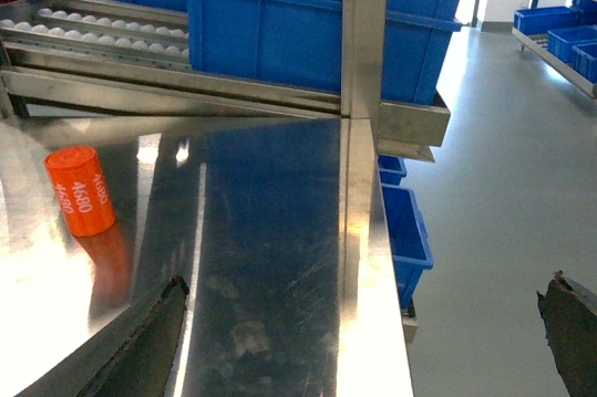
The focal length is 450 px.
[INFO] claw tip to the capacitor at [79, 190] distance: 412 mm
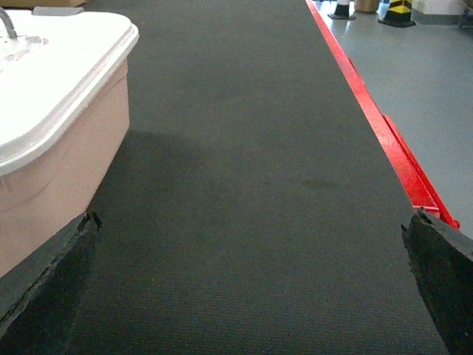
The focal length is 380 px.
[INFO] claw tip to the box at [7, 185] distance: 223 mm
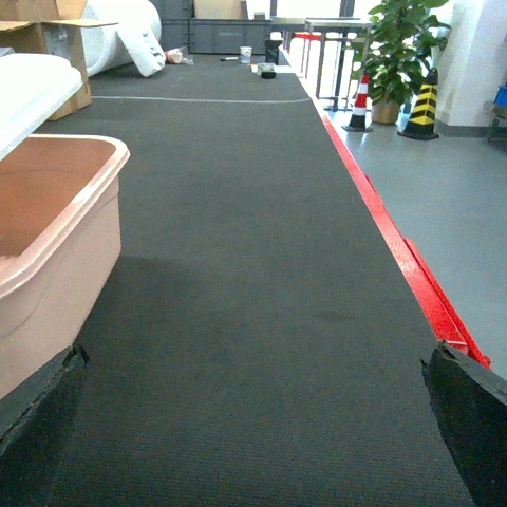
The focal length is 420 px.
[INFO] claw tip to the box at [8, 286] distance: 200 mm
